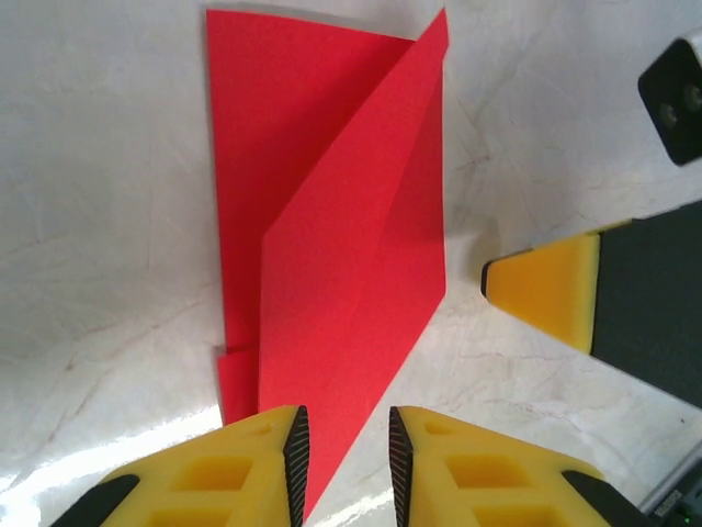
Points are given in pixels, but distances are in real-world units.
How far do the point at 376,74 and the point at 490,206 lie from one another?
82mm

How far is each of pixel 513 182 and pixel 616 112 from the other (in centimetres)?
10.4

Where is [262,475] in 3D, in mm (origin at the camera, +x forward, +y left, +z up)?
(63, 12, -31)

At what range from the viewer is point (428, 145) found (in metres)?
0.169

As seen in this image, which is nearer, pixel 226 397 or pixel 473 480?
pixel 473 480

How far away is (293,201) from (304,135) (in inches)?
0.85

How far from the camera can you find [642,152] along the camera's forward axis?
0.273m

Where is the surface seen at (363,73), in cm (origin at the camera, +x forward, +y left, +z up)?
(14.8, -0.7, 6.6)

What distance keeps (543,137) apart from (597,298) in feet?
0.387

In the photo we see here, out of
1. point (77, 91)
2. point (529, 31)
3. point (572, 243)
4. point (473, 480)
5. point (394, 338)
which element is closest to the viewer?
point (473, 480)

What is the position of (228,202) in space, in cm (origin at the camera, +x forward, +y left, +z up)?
(12.8, 3.4, 1.8)

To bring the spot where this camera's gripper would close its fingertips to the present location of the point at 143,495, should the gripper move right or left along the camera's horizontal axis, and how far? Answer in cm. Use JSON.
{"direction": "left", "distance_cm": 2.8}

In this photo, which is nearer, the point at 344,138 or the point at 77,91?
the point at 77,91

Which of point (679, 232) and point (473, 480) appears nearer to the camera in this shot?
point (473, 480)

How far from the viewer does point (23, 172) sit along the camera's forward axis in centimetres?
10.0

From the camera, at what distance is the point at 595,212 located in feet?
0.817

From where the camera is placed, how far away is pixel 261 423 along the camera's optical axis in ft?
0.263

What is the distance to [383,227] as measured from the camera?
0.161 meters

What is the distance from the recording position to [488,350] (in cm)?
20.8

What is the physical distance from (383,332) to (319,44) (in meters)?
0.104

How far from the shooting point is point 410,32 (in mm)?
158

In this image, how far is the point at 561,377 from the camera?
0.825ft

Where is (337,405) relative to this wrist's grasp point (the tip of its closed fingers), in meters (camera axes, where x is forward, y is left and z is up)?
(0.067, 0.004, -0.017)

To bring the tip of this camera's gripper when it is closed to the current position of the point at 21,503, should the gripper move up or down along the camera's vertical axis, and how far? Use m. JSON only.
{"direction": "down", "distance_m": 0.025}

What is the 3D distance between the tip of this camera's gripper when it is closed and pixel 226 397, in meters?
0.057

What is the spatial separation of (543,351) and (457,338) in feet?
0.243

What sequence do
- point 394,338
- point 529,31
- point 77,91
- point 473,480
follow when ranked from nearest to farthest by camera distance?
point 473,480 < point 77,91 < point 394,338 < point 529,31
